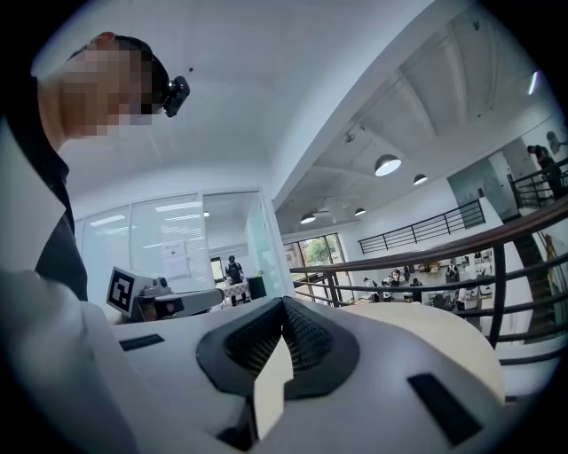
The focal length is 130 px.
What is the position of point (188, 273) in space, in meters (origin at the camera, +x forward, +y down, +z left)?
(1.433, 0.569, 1.206)

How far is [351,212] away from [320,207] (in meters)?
2.15

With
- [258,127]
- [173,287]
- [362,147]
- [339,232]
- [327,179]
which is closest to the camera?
[173,287]

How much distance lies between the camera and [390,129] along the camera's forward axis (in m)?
2.61

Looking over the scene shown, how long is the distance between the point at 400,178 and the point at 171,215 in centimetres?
719.1

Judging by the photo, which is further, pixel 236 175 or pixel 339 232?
pixel 339 232

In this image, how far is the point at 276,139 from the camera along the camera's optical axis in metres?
1.89

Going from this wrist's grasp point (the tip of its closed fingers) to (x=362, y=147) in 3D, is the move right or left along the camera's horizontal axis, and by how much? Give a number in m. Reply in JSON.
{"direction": "right", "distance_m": 2.277}

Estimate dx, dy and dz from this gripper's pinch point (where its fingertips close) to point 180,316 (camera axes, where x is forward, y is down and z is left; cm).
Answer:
(3.2, 6.9, 13.7)

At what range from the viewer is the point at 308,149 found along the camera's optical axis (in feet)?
4.09

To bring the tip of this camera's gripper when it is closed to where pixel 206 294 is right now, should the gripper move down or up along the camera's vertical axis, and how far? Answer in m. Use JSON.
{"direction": "down", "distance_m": 0.049}

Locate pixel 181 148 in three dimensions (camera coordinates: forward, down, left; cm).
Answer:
(186.2, -145.4, 186.4)

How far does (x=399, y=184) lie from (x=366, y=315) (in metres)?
6.29

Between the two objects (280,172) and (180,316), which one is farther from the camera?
(280,172)

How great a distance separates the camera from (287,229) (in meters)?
4.87

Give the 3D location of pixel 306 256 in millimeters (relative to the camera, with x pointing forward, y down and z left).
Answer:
(6072, 1310, -1033)

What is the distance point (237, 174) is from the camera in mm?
2073

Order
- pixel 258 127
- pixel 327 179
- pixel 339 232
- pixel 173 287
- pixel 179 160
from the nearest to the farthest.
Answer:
pixel 173 287 → pixel 179 160 → pixel 258 127 → pixel 327 179 → pixel 339 232

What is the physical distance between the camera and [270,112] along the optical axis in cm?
180.5

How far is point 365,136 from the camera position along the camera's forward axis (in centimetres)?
282.7

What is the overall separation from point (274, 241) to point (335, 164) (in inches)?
130.52

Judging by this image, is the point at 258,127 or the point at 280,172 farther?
the point at 258,127

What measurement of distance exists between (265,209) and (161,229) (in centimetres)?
153.4

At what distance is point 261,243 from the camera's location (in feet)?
7.66

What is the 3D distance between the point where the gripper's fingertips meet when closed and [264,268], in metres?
2.41

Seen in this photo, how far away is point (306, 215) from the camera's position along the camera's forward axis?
4.22m

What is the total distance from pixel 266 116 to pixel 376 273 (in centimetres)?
885.3
